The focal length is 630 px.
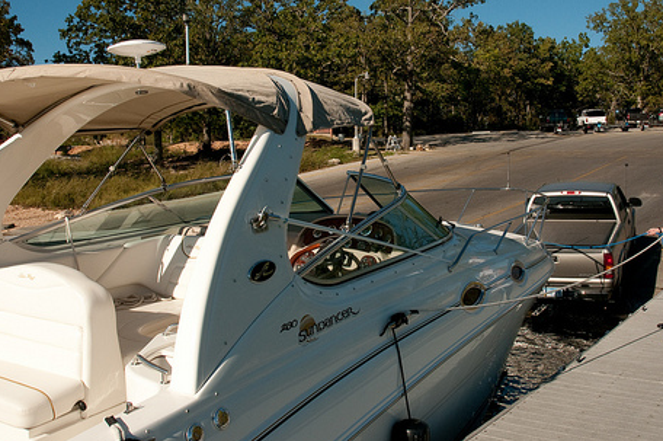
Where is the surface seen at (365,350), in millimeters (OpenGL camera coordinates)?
(196, -737, -3601)

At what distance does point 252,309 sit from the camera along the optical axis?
9.97ft

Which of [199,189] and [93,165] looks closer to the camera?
[199,189]

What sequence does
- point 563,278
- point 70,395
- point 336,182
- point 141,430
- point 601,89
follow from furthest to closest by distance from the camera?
point 601,89 → point 336,182 → point 563,278 → point 70,395 → point 141,430

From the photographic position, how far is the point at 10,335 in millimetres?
3759

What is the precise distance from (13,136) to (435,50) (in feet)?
106

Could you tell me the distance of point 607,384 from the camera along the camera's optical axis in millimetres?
5151

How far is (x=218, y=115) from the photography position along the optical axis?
2966 centimetres

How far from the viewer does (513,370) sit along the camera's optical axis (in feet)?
22.0

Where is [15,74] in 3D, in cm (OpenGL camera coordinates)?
(-177, 81, -351)

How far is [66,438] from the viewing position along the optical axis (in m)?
3.22

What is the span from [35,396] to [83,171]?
20064mm

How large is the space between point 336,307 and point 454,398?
5.13 ft

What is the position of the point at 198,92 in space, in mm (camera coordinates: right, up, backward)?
(-650, 626, -3059)

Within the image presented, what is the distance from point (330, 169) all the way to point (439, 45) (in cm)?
1230

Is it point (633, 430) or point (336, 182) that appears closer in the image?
point (633, 430)

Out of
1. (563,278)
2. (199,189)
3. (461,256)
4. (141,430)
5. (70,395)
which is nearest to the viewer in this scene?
(141,430)

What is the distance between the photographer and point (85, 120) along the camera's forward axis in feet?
14.3

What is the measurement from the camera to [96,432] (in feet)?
8.31

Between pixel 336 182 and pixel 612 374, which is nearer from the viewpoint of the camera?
pixel 612 374

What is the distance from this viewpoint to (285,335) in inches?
125

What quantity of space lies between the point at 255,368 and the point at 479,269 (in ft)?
8.25

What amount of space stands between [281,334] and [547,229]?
254 inches
